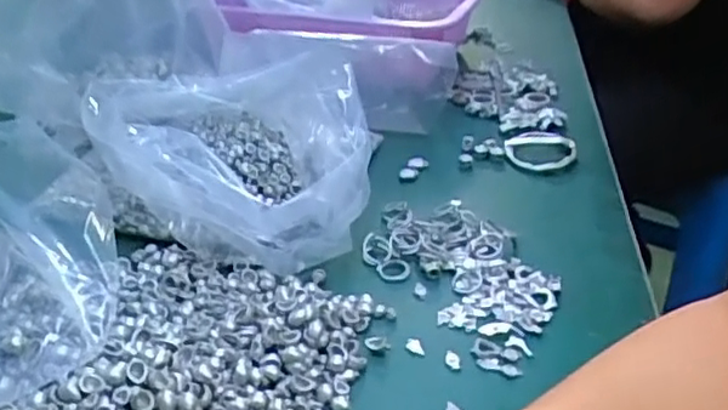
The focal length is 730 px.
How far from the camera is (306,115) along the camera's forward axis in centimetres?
52.9

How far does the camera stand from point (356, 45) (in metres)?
0.555

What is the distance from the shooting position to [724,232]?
3.607 feet

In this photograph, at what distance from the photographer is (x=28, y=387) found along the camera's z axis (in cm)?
35.0

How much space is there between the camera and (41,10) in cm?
69.3

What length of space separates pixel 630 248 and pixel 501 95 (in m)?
0.225

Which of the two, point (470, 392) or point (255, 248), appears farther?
point (255, 248)

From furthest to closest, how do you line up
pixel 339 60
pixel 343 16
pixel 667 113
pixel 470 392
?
pixel 667 113, pixel 343 16, pixel 339 60, pixel 470 392

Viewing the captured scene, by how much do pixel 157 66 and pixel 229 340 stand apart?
32.8 centimetres

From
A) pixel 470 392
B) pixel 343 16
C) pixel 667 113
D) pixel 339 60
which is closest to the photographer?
pixel 470 392

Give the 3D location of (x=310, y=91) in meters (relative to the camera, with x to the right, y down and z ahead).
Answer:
(-0.040, -0.084, 0.537)

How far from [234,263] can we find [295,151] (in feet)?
0.330

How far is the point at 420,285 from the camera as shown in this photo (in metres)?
0.463

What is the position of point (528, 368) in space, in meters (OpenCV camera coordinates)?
(0.091, 0.091, 0.404)

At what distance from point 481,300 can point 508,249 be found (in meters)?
0.054

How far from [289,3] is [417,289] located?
0.340 metres

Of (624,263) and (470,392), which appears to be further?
(624,263)

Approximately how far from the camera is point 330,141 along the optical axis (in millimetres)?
514

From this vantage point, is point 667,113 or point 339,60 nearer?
point 339,60

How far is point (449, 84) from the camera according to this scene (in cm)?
66.4

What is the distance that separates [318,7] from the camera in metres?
0.683

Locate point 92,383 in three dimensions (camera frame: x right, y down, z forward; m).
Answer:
(-0.127, 0.084, 0.342)

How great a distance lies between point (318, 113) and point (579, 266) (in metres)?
0.207
